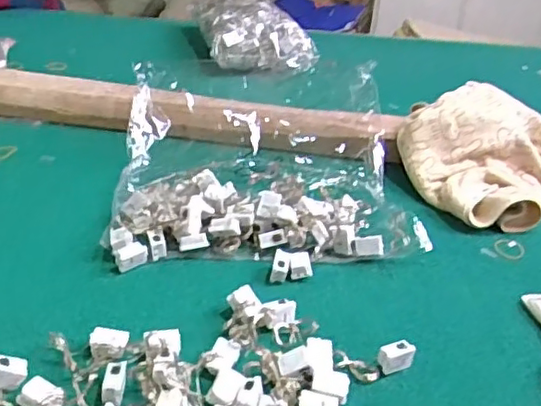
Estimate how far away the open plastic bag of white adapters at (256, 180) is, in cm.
75.0
